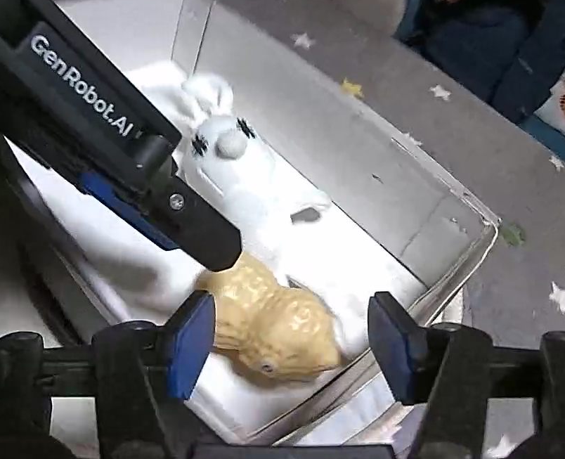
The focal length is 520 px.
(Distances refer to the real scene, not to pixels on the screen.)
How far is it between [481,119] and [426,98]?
0.06 metres

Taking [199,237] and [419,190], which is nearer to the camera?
[199,237]

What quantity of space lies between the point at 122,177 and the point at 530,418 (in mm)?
261

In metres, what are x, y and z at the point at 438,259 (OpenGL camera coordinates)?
(0.092, -0.019, -0.298)

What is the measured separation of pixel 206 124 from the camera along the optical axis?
0.954 feet

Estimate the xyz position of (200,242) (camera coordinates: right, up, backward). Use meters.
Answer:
(-0.027, -0.004, -0.172)

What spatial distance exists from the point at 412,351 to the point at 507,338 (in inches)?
9.49

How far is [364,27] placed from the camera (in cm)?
55.9

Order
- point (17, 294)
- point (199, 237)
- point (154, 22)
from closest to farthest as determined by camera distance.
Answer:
point (199, 237) → point (17, 294) → point (154, 22)

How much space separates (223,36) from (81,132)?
0.26m

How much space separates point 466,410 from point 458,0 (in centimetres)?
128.7

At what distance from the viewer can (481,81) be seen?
3.816 ft

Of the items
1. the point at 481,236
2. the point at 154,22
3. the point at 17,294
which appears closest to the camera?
the point at 17,294

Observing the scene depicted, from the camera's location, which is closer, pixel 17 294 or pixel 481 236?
pixel 17 294

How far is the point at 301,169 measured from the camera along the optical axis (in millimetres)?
347

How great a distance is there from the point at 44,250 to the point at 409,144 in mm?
208

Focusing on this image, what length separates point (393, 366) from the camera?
0.11 metres

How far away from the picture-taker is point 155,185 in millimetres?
139

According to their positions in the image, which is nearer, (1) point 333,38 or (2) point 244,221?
(2) point 244,221

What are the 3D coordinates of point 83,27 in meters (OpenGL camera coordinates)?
(-0.135, 0.134, -0.315)

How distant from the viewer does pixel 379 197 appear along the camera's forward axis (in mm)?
313

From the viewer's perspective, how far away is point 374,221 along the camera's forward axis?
12.68 inches

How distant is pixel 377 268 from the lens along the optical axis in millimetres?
316
